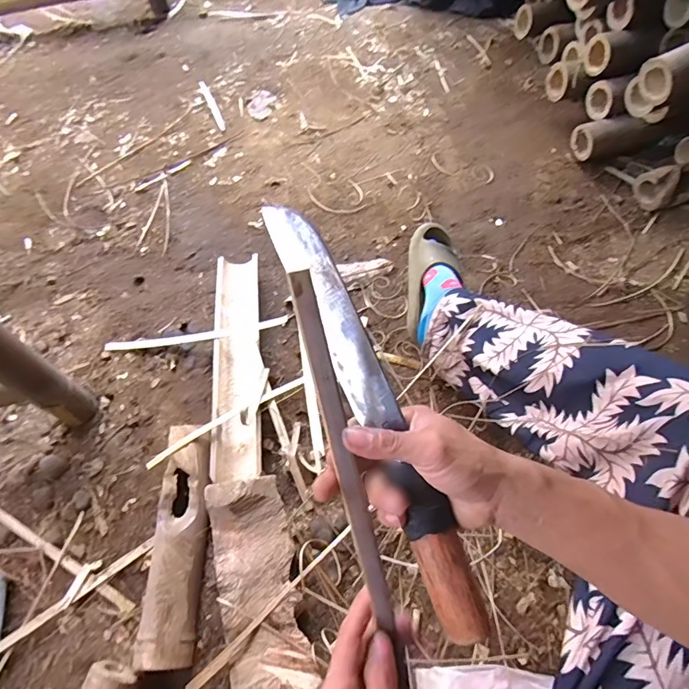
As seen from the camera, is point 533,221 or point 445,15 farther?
point 445,15

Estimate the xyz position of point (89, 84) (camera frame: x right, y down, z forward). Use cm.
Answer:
(-67.5, -68.8, 121.8)

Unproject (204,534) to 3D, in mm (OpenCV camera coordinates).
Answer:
(-202, 274, 663)

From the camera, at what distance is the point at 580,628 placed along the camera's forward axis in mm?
425

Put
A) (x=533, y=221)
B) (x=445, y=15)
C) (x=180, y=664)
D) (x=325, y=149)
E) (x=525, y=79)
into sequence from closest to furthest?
(x=180, y=664)
(x=533, y=221)
(x=325, y=149)
(x=525, y=79)
(x=445, y=15)

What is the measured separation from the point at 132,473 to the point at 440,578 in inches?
22.54

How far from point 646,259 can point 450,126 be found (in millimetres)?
539

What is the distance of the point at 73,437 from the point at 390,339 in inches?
22.01

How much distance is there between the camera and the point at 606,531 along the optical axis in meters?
0.310

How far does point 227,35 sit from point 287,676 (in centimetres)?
155.5

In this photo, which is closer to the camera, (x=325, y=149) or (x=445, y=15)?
(x=325, y=149)

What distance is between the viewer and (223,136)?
1.126 metres

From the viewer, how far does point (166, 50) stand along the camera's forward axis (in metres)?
1.311

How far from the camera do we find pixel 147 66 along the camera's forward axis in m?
1.262

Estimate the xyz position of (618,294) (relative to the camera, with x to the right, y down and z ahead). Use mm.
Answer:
(535, -97, 897)

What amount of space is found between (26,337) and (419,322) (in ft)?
2.338

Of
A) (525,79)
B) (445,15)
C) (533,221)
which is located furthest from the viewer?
(445,15)

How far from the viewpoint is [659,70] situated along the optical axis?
76.2 cm

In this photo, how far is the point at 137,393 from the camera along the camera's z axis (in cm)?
79.3

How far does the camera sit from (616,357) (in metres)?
0.545

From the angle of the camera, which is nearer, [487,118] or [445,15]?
[487,118]

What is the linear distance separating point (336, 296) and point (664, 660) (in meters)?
0.407

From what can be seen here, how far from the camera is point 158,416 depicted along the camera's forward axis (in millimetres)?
774
